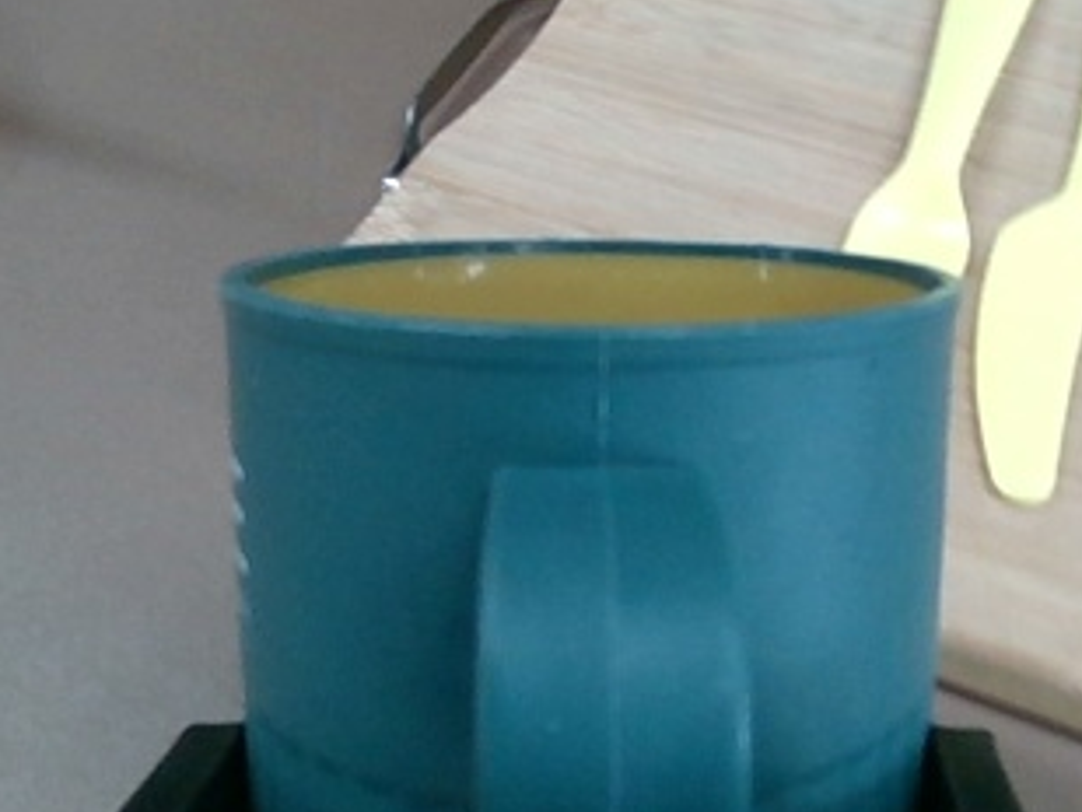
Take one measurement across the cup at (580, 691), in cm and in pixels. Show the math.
Actual size ≈ 6.4 cm
Edge pixels: (246, 691), (929, 691)
Apparent size = 929 − 246 = 683 px
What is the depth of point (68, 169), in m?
0.358
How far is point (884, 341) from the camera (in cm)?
11.6
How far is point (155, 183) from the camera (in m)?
0.352
